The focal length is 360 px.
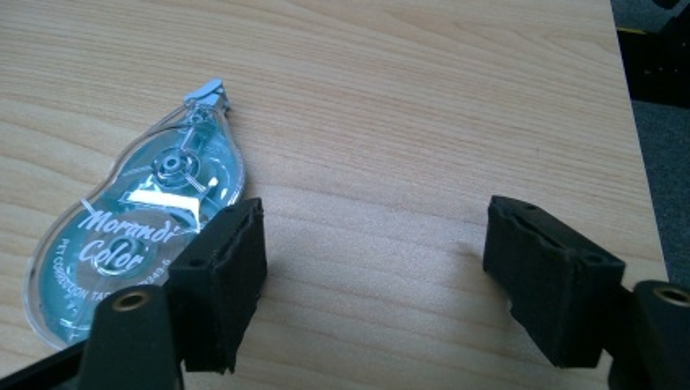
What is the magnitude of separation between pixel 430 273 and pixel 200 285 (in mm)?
69

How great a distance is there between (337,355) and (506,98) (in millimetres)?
118

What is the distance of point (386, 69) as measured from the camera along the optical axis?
152 mm

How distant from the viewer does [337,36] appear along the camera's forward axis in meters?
0.164

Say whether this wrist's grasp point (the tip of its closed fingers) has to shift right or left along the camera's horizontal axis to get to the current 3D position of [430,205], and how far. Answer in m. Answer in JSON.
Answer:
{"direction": "right", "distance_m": 0.020}

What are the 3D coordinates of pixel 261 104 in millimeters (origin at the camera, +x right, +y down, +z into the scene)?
(-33, -36, 142)

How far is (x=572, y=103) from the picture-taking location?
143mm

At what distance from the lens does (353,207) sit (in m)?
0.118

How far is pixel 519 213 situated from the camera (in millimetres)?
80

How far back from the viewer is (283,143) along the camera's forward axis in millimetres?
132

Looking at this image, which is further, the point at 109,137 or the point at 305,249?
the point at 109,137

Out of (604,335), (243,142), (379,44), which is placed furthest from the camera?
(379,44)

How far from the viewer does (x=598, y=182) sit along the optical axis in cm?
12.3

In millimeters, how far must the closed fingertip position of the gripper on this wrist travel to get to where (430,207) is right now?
21

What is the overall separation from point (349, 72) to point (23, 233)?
13.0cm

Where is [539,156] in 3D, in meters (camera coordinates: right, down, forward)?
(0.071, -0.014, 0.129)

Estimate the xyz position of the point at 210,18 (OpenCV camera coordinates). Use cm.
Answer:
(-6.5, -8.6, 17.1)

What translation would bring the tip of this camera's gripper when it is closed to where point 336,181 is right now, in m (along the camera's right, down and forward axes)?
(-0.012, -0.011, 0.011)

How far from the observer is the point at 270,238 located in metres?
0.113

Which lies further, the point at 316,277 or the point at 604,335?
the point at 316,277

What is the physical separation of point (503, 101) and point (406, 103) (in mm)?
40

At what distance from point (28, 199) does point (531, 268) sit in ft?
0.508

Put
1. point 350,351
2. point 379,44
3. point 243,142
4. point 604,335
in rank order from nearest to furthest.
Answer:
point 604,335 → point 350,351 → point 243,142 → point 379,44

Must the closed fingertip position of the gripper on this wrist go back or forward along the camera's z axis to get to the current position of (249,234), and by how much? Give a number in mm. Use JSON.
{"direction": "back", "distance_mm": 34}

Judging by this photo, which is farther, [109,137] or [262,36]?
[262,36]

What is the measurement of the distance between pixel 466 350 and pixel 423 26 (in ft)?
0.466

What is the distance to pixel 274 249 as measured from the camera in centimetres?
11.1
